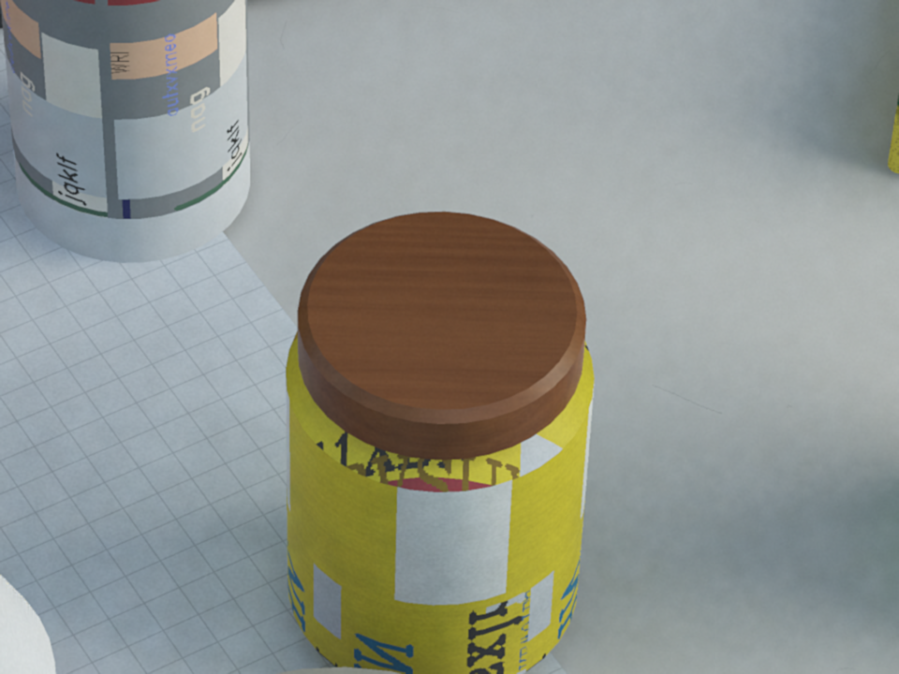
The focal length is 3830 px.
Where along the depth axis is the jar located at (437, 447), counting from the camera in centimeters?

around 76.2 centimeters

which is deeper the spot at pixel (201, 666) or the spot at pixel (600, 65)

the spot at pixel (600, 65)

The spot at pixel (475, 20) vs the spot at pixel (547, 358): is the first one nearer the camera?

nope

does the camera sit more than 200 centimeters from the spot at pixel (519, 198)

nope

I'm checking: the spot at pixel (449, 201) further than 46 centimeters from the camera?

yep

